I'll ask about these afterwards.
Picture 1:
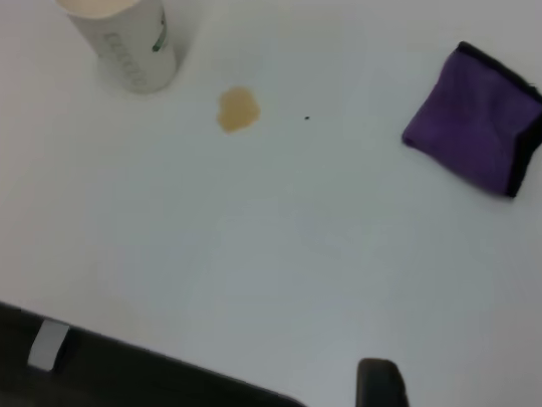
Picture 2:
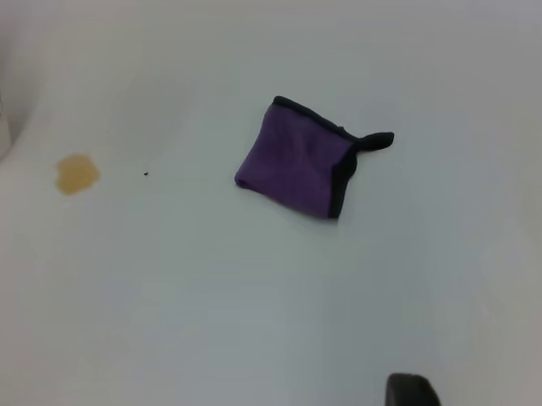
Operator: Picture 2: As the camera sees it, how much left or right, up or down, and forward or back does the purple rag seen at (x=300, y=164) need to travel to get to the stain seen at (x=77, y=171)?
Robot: 21.4 cm left, 0.7 cm down, 0.2 cm forward
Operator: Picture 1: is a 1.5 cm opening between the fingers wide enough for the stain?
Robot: No
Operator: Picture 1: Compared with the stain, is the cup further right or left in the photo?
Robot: Left
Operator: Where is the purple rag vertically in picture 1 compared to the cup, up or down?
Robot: Down
